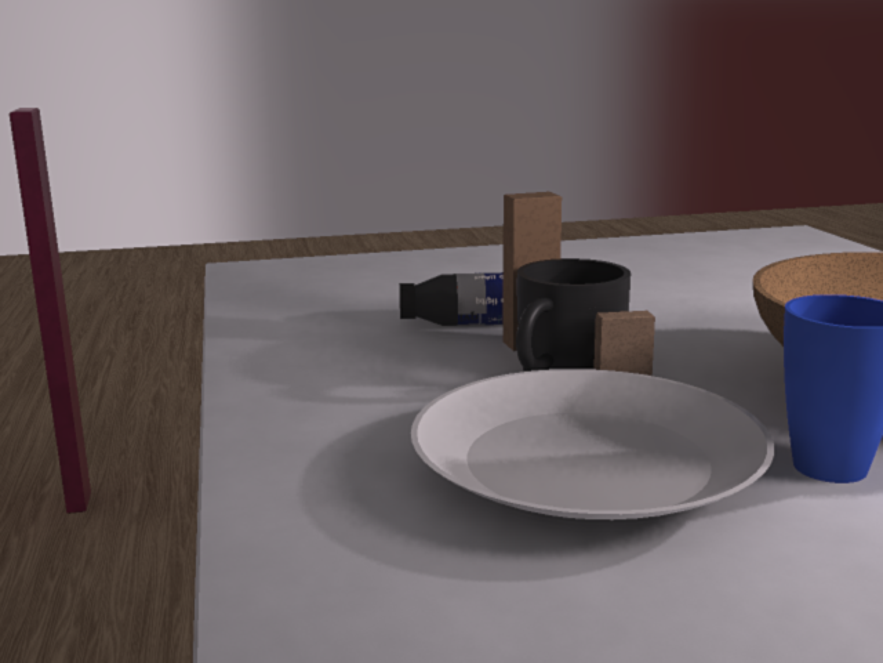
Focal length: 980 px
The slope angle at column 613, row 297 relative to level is 89°.
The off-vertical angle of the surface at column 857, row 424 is 9°.
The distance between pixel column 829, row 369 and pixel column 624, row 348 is 16.6 cm.
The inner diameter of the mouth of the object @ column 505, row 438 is 19.4 cm.
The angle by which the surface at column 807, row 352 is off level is 86°.
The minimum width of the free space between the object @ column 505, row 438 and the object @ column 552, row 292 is 0.9 cm.
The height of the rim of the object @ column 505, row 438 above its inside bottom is 1.8 cm.
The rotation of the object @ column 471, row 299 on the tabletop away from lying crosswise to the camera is 3°.
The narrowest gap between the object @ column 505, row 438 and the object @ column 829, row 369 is 1.3 cm.
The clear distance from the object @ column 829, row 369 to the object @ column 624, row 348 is 11.1 cm.
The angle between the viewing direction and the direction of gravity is 72°.
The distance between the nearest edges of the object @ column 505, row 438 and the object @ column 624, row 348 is 1.0 cm.
